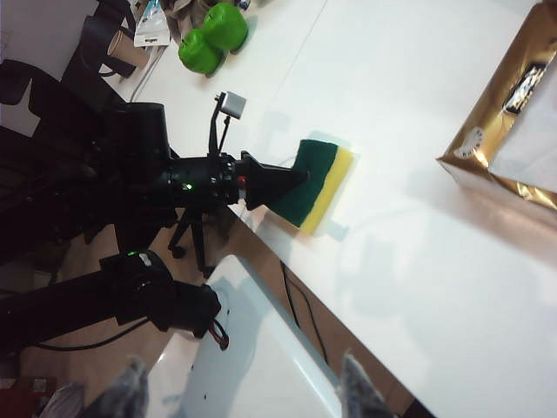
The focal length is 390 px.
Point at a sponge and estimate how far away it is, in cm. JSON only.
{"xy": [320, 183], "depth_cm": 45.8}
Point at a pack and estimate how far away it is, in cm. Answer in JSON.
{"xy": [525, 88], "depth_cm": 26.3}
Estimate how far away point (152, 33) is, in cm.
113.2
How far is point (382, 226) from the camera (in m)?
0.39
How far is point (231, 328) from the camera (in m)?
0.51
